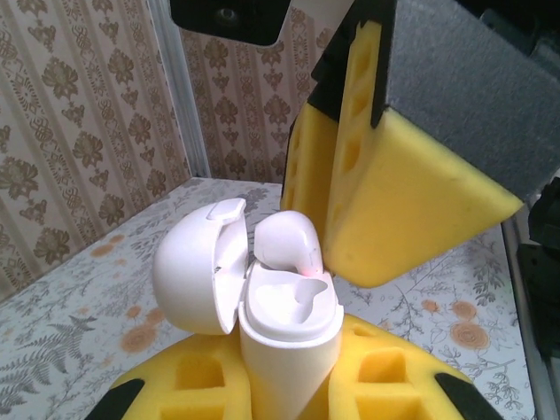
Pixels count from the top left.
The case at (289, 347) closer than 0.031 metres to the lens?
no
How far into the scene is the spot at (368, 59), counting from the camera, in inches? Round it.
3 inches
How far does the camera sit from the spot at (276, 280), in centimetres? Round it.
8 centimetres
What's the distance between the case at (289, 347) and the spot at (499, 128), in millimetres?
59 millimetres
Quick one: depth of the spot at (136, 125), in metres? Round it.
0.79 metres
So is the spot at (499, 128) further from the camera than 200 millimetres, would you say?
no
